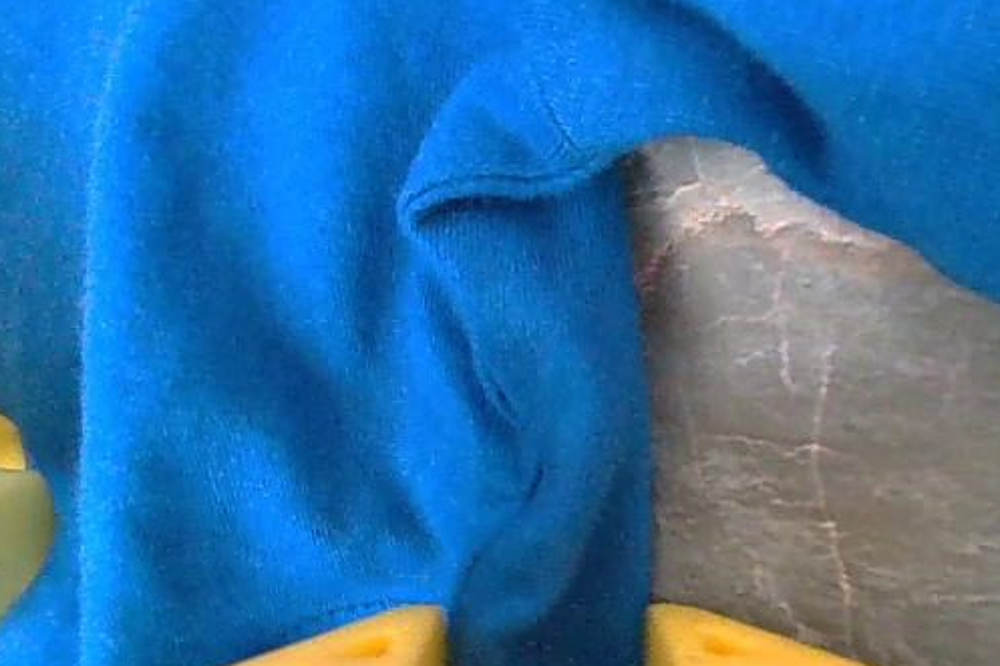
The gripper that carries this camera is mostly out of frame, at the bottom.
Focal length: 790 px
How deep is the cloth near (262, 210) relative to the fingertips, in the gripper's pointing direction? approximately 3 cm
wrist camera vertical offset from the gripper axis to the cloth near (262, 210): 4 cm up
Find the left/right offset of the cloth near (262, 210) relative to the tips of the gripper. 4 cm to the left
